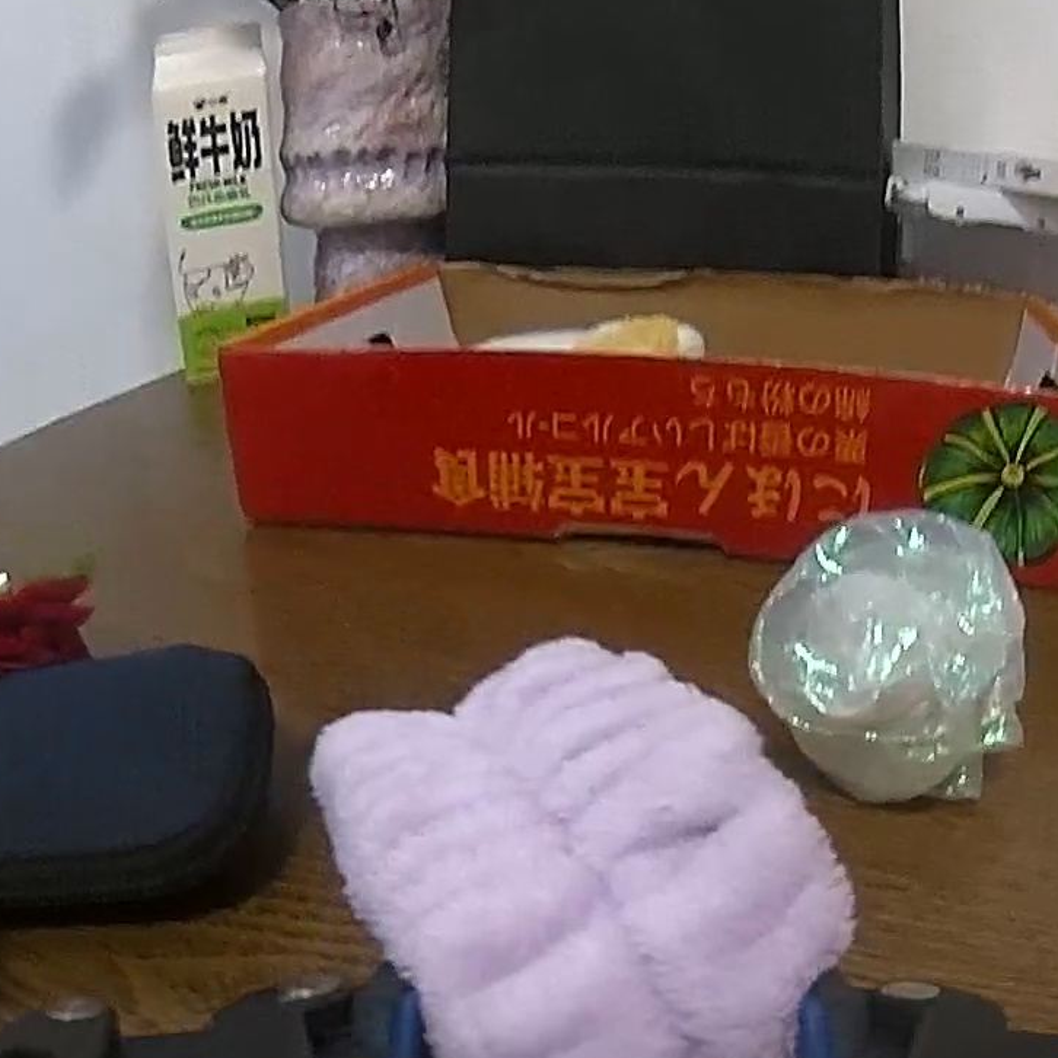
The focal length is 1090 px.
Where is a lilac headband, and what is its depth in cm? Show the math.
Position in the image: (595, 889)
Endpoints: (422, 997), (798, 796)
Apparent size = sqrt((798 - 422)^2 + (997 - 796)^2) = 426 px
Physical size: about 4.7 cm
Distance from the camera = focal length * physical size / apparent size = 1090 * 4.7 / 426 = 12.0 cm
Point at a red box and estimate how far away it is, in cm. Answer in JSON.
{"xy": [682, 467], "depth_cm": 36.3}
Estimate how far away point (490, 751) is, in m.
0.14
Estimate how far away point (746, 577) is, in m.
0.36
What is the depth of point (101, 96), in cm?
75.2
